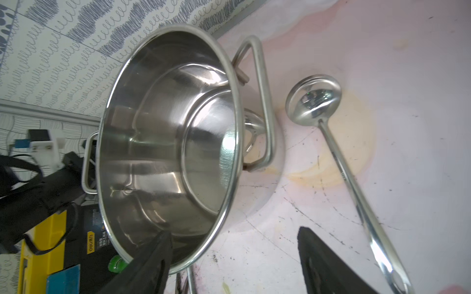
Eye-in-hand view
How distant is the steel pot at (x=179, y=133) from the gripper fingertips?
1) 684 mm
2) 993 mm
3) 325 mm
4) 472 mm

3) 325 mm

Please say distance from gripper finger tip until the spoon at (x=313, y=100).
1) 194 mm
2) 135 mm

1) 194 mm

